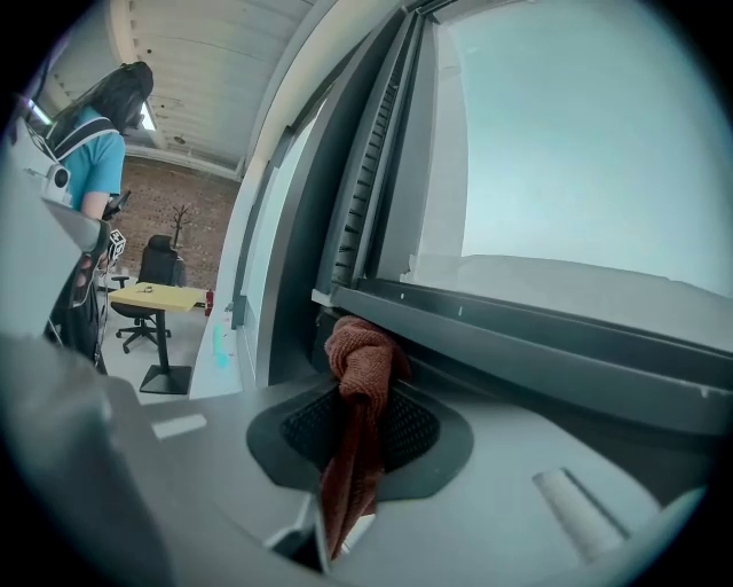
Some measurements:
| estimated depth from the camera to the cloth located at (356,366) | 8.6 cm |
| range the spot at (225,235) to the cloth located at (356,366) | 367.3 cm |
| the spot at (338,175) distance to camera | 15.3 cm |
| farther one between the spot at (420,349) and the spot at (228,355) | the spot at (228,355) |
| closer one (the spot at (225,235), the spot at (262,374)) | the spot at (262,374) |
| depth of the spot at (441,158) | 16.5 cm |
